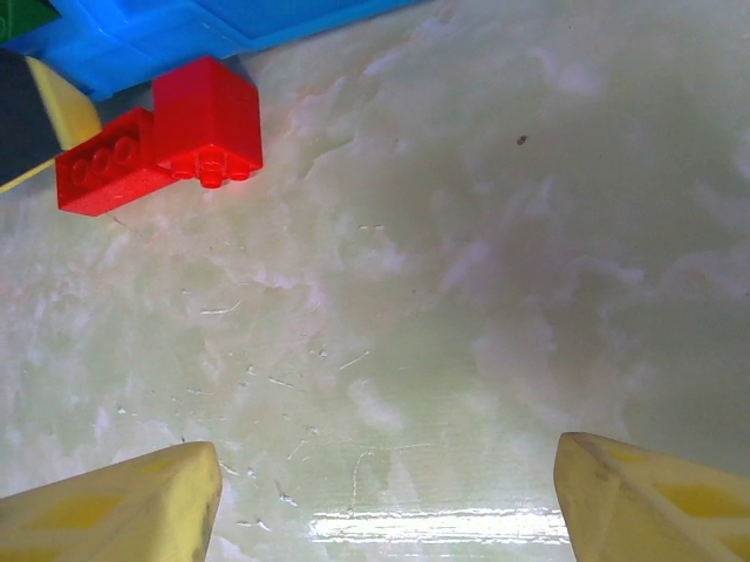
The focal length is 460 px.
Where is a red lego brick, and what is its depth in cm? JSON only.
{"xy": [206, 108], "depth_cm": 17.9}
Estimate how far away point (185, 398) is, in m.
0.216
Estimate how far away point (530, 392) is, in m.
0.153
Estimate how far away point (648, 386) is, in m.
0.139
